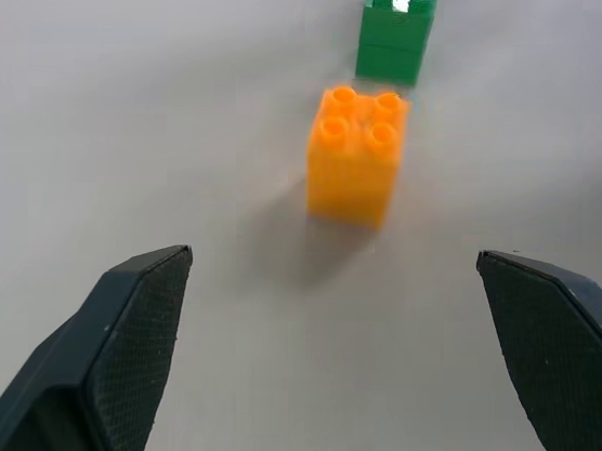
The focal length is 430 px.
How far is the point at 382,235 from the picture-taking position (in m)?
0.184

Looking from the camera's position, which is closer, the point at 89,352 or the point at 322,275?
the point at 89,352

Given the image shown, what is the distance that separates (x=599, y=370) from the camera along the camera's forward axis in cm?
6.1

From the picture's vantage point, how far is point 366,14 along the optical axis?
21.8 cm

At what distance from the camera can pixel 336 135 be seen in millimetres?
158

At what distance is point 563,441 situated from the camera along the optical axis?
6.9cm

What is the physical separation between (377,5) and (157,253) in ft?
0.601

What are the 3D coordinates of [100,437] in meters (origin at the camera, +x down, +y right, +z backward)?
(0.030, -0.029, -0.060)

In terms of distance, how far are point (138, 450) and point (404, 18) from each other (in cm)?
21.6

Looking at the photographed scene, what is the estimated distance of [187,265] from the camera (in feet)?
0.334

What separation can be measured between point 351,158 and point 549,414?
10.7cm

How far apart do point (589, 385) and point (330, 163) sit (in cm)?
11.5

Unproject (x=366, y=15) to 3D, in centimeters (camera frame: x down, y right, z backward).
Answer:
(-10.7, 3.3, -21.8)

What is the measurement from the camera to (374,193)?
168mm

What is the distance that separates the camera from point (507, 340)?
87mm

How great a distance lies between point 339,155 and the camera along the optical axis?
159 mm

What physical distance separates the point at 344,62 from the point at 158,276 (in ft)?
0.686

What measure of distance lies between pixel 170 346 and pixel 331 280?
0.095 m

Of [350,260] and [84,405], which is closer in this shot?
[84,405]

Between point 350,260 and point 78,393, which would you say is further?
point 350,260

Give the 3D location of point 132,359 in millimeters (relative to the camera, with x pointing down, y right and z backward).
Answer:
(22, -27, -68)
